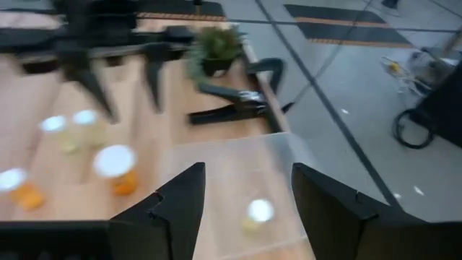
fingertips to the small bottle at x=114, y=162 under 40 cm? True or false?
True.
How far past the fingertips, in the pointing direction, is the black clamp at x=249, y=107? Reply in plain English.
Close to 32.7 cm.
Hey, is the hand aimed at the black clamp at x=249, y=107 to within about 2 cm? True or false?
False.
